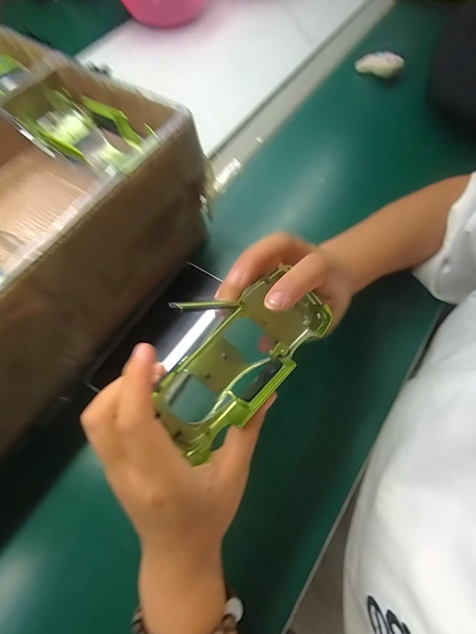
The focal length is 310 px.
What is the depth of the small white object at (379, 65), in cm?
50.2
